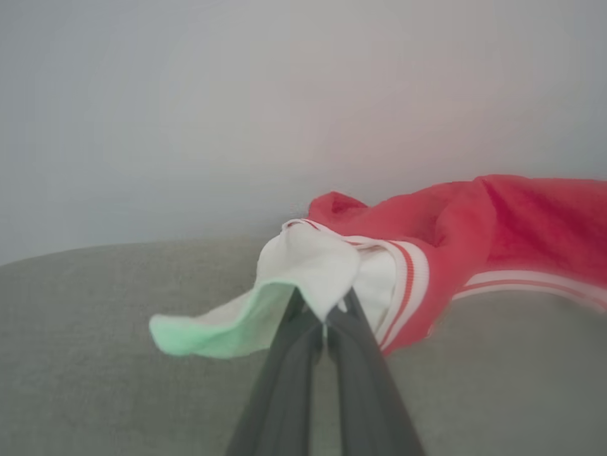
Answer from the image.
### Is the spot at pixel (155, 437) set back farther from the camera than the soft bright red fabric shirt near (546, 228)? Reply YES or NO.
NO

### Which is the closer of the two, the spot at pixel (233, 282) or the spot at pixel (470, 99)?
spot at pixel (233, 282)

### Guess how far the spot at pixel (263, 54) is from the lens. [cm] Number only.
31.8

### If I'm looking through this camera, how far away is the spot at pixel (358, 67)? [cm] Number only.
32.6

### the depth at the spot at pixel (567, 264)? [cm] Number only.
20.9

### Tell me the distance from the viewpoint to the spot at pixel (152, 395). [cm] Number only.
19.1

